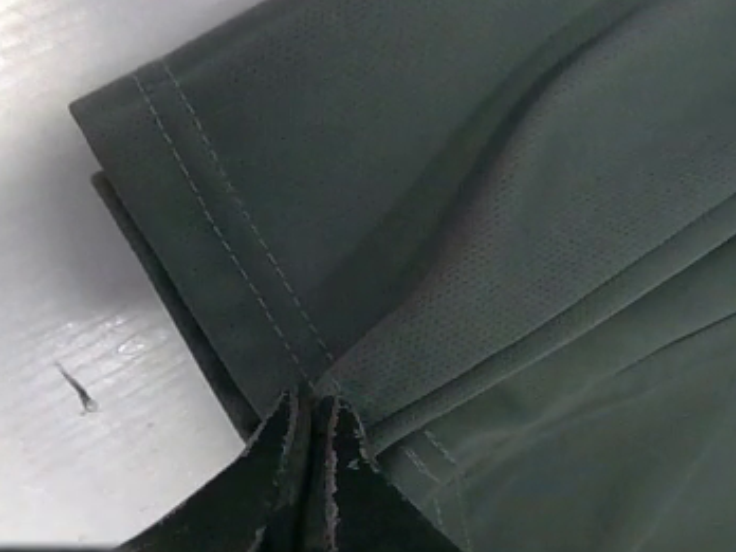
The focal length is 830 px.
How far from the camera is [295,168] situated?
0.597ft

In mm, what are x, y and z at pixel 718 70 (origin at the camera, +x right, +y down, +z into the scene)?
(84, -49, 201)

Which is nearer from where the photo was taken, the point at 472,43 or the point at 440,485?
the point at 472,43

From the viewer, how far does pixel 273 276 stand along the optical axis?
18.6cm

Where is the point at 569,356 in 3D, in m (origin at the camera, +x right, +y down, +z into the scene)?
(0.051, 0.021, 0.211)

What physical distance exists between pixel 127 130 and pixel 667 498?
18.0cm

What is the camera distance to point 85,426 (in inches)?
7.53

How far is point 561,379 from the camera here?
212 mm

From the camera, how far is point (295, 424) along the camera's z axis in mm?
125

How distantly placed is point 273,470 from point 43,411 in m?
0.10

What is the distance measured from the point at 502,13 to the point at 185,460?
128 millimetres

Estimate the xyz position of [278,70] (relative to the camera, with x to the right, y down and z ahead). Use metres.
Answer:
(-0.019, -0.043, 0.175)

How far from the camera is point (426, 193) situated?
193 millimetres

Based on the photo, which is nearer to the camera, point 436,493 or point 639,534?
point 436,493

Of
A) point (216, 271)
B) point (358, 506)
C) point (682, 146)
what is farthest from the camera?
point (682, 146)

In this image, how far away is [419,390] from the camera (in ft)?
0.65

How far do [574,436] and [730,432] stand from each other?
0.05 meters

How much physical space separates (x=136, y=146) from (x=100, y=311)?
39mm

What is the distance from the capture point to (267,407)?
19.2cm

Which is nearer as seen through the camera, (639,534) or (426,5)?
(426,5)

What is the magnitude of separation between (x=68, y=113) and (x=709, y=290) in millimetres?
162

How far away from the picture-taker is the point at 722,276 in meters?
0.22

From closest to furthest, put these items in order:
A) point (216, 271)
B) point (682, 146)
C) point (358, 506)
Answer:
point (358, 506), point (216, 271), point (682, 146)
